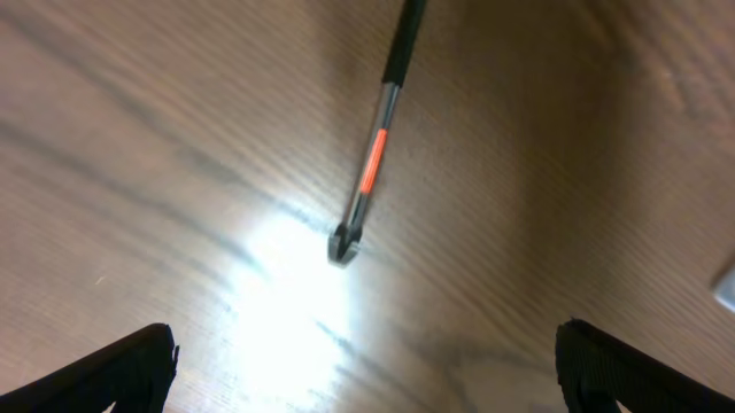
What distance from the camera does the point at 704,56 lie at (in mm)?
220

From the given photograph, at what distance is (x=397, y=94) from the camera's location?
223 mm

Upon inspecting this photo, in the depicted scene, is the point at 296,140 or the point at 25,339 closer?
the point at 296,140

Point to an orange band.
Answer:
[370, 172]

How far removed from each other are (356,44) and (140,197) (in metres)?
0.166

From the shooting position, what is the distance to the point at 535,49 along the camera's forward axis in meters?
0.218

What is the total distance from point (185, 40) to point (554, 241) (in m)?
0.260

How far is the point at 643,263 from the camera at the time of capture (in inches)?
9.87

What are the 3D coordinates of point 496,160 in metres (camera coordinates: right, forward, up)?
(0.078, 0.233, 0.030)

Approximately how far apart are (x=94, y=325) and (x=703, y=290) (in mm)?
424

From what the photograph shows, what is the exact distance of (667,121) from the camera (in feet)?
0.751

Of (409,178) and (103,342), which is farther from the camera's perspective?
(103,342)

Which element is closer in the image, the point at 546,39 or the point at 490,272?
the point at 546,39

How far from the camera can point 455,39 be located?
0.216 m

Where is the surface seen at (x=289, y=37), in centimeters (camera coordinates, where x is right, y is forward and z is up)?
(-4.7, 21.5, 9.8)

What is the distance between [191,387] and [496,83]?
295 millimetres

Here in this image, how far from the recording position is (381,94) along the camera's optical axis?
0.223 meters

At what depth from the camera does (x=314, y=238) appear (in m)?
0.243
